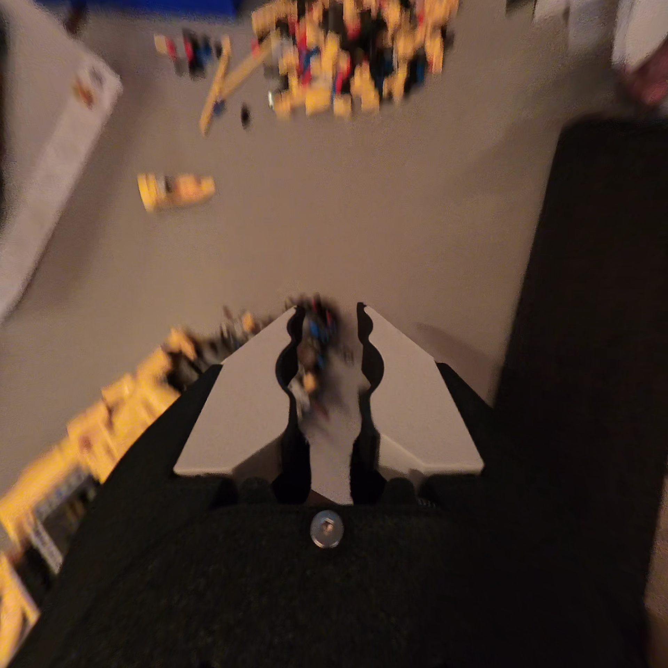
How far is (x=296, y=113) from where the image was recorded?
260 mm

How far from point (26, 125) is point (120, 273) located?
0.474 ft

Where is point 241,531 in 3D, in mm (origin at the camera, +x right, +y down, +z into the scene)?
(-16, 35, 49)

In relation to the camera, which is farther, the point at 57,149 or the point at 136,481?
the point at 57,149

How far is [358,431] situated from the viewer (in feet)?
0.692

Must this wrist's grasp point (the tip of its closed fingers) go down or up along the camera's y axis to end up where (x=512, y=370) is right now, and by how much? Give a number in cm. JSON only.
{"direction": "down", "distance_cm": 4.0}

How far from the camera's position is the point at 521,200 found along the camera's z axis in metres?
0.224

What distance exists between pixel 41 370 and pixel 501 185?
423 mm

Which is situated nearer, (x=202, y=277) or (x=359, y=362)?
(x=359, y=362)

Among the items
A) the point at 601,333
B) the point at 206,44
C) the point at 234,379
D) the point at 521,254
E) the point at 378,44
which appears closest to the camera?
the point at 234,379

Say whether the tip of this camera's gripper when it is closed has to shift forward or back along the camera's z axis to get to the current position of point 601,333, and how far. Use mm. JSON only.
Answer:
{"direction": "forward", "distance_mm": 32}

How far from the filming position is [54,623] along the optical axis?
0.139ft

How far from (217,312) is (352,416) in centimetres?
14.2

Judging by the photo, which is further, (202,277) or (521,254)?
(202,277)

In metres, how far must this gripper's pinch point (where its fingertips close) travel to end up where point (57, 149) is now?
0.320

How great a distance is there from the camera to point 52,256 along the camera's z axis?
0.264m

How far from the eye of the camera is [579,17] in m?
0.177

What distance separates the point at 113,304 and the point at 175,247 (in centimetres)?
7.4

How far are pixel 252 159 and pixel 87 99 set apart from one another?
0.576 feet

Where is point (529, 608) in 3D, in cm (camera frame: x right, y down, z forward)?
(2.9, 4.0, 4.1)

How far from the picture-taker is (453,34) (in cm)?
25.0

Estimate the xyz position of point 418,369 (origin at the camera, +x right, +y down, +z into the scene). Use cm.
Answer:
(2.8, 1.2, 9.2)

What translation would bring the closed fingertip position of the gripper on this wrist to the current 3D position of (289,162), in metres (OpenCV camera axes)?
(-0.040, -0.140, 0.100)

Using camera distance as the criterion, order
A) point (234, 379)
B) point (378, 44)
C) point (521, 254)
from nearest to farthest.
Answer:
point (234, 379) < point (521, 254) < point (378, 44)

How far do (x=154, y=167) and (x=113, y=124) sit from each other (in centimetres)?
7.2

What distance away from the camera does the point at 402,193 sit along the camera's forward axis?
236 millimetres

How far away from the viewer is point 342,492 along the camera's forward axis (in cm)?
20.6
